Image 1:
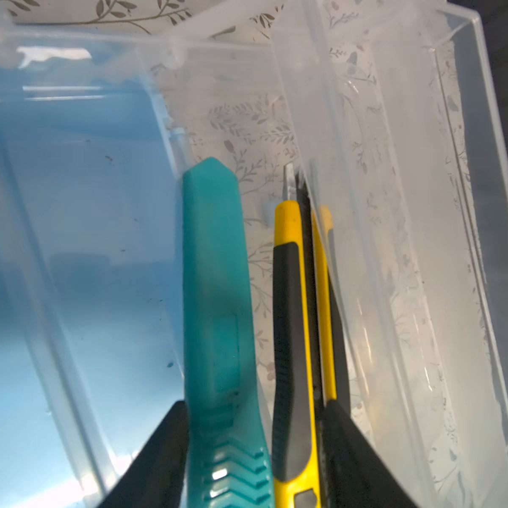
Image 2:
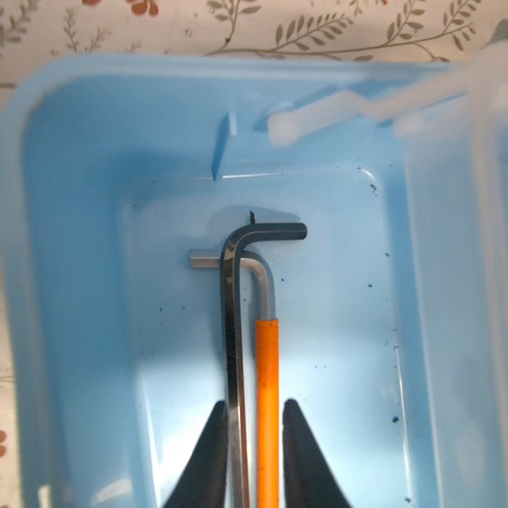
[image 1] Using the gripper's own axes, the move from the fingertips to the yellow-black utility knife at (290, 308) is two centimetres right, one centimetre up and four centimetres forward.
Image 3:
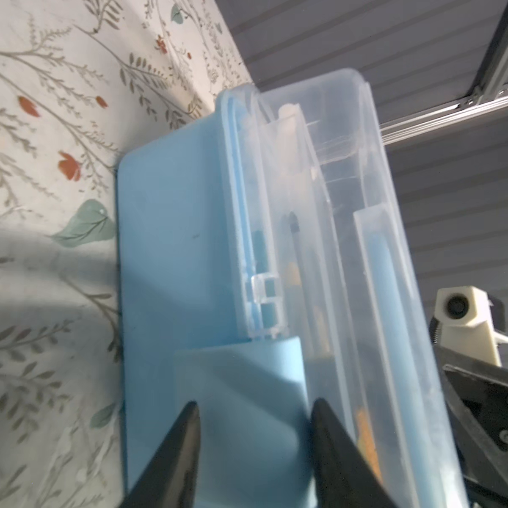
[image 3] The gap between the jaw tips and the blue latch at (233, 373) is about two centimetres.
